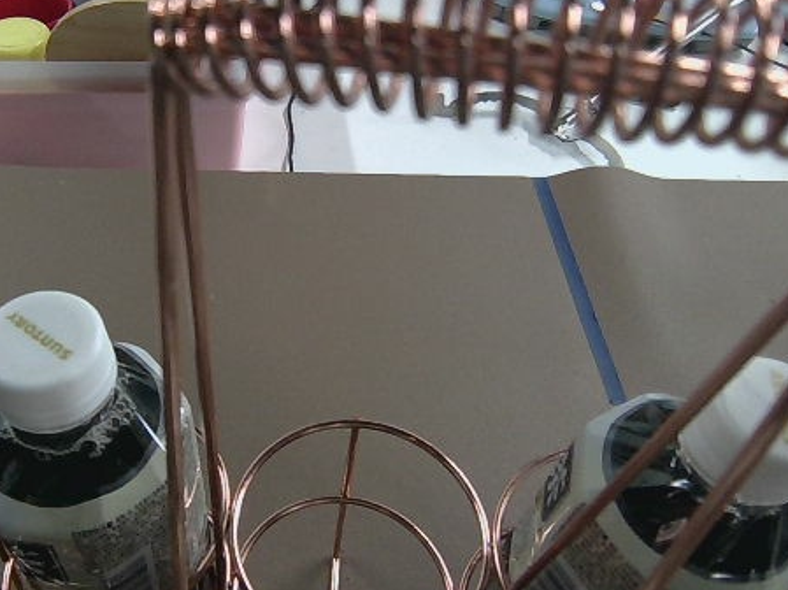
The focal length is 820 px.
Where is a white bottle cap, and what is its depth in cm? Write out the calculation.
Position in the image: (44, 350)
Edge pixels: (24, 295), (70, 427)
Span in the image = √((70 - 24)² + (427 - 295)²) = 140 px
True span ≈ 3.4 cm
Depth = focal length · true span / span in the image = 820 · 3.4 / 140 = 19.9 cm
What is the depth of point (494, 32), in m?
0.09
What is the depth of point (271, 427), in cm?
43.0
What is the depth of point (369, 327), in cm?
47.9
